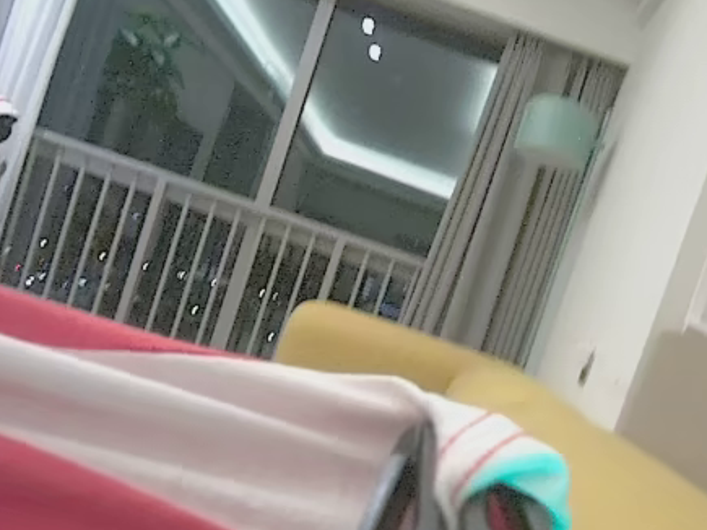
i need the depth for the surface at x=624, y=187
That's 2.570 m.
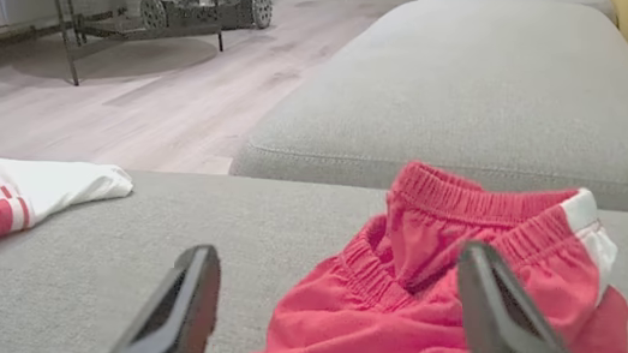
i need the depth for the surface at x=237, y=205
That's 0.461 m.
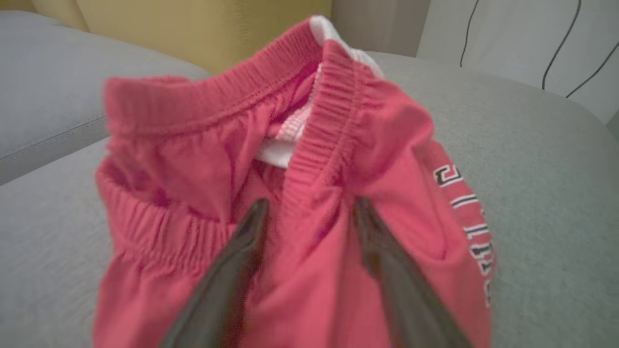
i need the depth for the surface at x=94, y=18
That's 0.763 m.
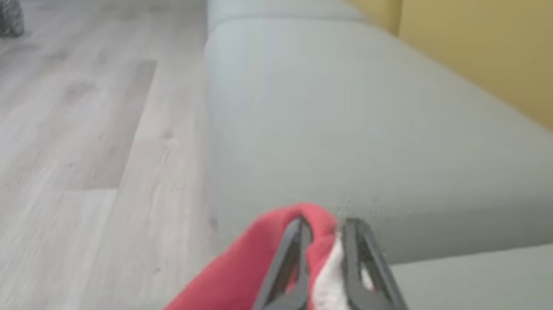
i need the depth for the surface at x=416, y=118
That's 0.732 m.
